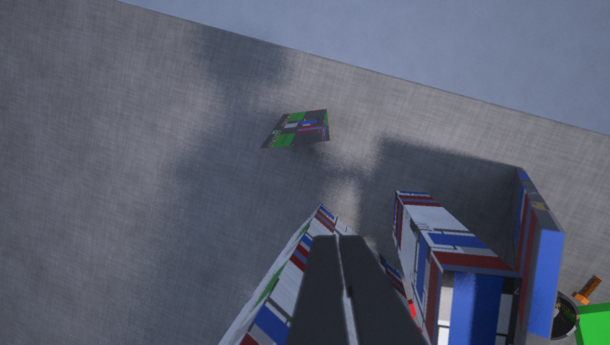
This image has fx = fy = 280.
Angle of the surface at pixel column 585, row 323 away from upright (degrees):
90
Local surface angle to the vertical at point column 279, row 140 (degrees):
22
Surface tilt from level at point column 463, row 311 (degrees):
0
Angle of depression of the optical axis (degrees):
76
